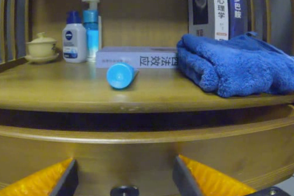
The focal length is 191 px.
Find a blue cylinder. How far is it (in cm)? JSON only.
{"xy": [121, 75], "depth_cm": 22.6}
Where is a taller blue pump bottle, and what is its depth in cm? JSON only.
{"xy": [91, 27], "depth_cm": 43.1}
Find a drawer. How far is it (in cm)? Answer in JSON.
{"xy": [122, 151], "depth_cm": 13.9}
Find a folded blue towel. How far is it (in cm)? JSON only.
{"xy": [241, 64], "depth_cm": 18.8}
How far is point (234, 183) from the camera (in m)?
0.088
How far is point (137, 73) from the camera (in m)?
0.323
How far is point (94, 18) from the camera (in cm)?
41.8
